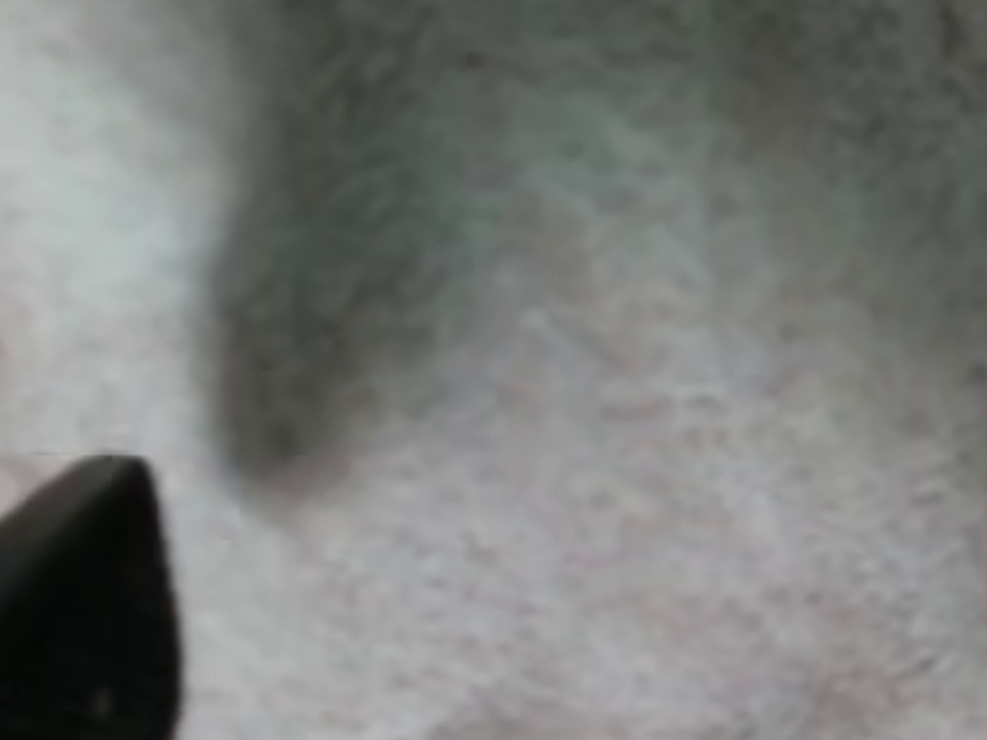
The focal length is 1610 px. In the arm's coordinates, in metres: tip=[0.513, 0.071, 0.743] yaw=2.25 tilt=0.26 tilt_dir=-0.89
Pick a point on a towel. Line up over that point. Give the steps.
Towel: pixel (567, 57)
Going straight down, the gripper lands at: (722, 561)
Gap right in the image ≈ -0.010 m
Gap up in the image ≈ 0.040 m
Image right, in the arm's axes = (cos(yaw), sin(yaw)) = (cos(2.25), sin(2.25)) = (-0.628, 0.778)
Image up, in the arm's axes = (-sin(yaw), cos(yaw)) = (-0.778, -0.628)
Move = gap right * image right + gap up * image up = -0.010 * (-0.628, 0.778) + 0.040 * (-0.778, -0.628) = (-0.025, -0.033) m
Goal = tip + move = (0.513, 0.071) + (-0.025, -0.033) = (0.488, 0.038) m
Length of the move = sqrt((-0.025)^2 + (-0.033)^2) = 0.041 m
Lined up before the move (within 0.02 m)? 0.041 >= 0.02, so no
